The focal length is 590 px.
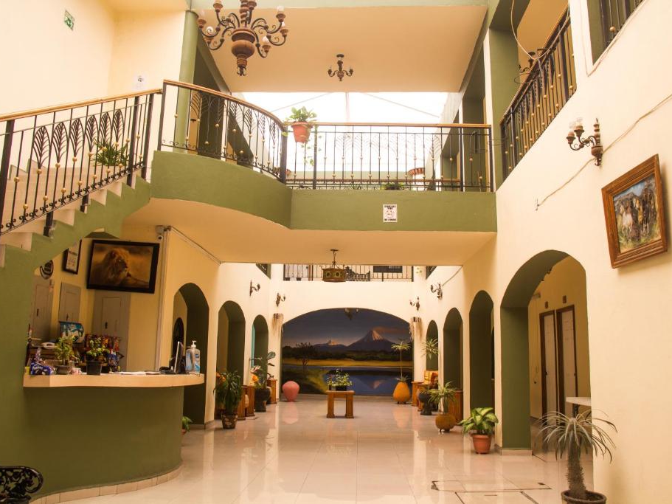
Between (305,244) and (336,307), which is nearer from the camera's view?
(305,244)

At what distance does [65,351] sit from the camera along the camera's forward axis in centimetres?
503

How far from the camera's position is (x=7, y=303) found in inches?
174

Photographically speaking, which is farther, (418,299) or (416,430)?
(418,299)

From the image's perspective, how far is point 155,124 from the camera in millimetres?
8147

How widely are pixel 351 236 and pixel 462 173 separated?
2.05 meters

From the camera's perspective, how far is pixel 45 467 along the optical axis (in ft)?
15.8

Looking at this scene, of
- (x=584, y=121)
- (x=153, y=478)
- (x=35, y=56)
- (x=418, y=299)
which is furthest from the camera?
(x=418, y=299)

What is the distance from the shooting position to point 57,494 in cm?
493

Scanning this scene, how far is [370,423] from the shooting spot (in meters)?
11.6

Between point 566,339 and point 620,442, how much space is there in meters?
6.59

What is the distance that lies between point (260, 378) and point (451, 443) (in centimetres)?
634

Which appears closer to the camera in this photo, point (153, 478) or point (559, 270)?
point (153, 478)

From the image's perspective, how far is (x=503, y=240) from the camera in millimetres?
7785

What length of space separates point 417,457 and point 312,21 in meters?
6.47

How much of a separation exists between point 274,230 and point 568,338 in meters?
5.58

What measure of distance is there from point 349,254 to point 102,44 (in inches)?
191

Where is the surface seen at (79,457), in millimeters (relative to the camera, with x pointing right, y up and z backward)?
(-2232, -1789, -5129)

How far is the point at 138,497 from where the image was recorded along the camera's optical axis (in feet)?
17.3

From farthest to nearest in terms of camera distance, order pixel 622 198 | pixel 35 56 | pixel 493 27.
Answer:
pixel 493 27 → pixel 35 56 → pixel 622 198

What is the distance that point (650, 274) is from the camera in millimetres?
3697

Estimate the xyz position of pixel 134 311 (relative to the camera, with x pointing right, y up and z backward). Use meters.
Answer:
(-2.54, -0.74, -7.45)

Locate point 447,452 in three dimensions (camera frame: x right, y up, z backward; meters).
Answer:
(1.51, -2.72, -8.04)
